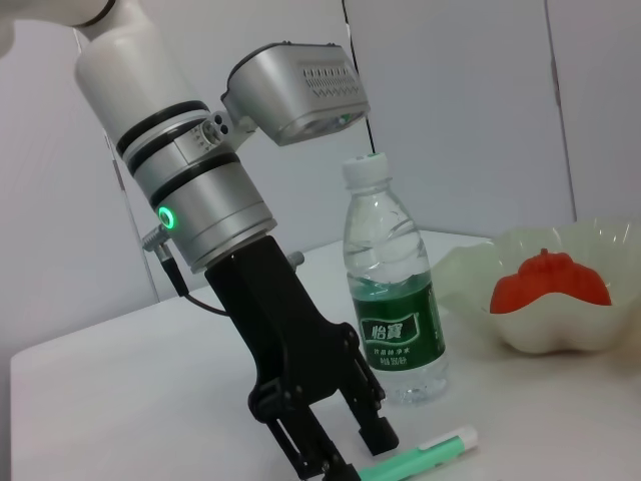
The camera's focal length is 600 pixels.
Straight-line distance, the spot at pixel (209,81) to the orange at (550,282): 0.599 metres.
The z-distance from the camera to the spot at pixel (520,462) is 0.348 metres.
Going straight from the fruit plate at (471,276) to the spot at pixel (520,462) covers 0.234 metres.
